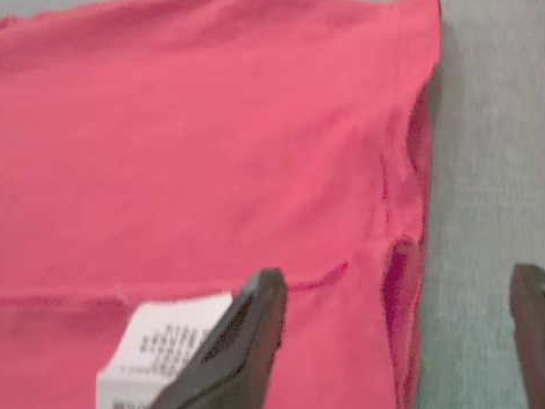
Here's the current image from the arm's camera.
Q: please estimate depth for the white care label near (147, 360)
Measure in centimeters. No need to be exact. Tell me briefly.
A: 14 cm from the camera.
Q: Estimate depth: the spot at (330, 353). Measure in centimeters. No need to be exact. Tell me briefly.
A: The spot at (330, 353) sits about 15 cm away.
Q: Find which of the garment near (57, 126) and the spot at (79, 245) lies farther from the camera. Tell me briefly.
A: The garment near (57, 126) is the farther one.
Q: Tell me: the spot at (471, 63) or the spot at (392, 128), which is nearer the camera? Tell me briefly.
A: That would be the spot at (392, 128).
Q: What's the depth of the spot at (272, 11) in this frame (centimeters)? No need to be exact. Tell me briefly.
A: Depth: 25 cm.
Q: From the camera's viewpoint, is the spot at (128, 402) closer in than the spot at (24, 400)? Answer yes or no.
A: yes
